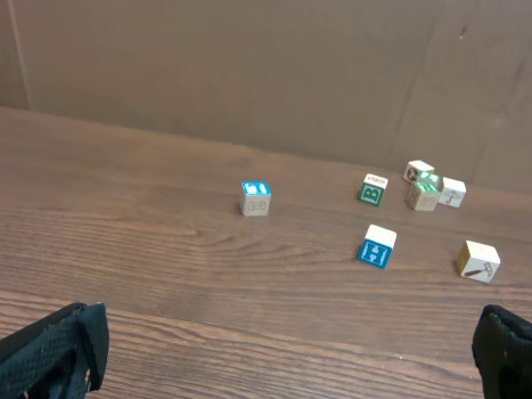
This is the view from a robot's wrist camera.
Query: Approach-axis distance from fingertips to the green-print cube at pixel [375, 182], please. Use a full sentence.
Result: The forward offset of the green-print cube at pixel [375, 182] from the gripper's fingertips along the approach axis is 39.1 centimetres.
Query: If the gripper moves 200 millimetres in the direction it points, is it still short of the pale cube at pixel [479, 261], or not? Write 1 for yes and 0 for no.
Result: 1
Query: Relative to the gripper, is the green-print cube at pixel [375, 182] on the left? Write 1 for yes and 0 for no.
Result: 0
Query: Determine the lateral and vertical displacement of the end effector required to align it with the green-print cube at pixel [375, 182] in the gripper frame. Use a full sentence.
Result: Aligning the claw with the green-print cube at pixel [375, 182] in the gripper's own frame takes 13.4 centimetres right and 13.6 centimetres down.
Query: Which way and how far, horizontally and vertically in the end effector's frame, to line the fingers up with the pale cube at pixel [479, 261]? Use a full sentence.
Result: The alignment correction needed for the pale cube at pixel [479, 261] in the end effector's frame is 21.2 centimetres right and 16.1 centimetres down.
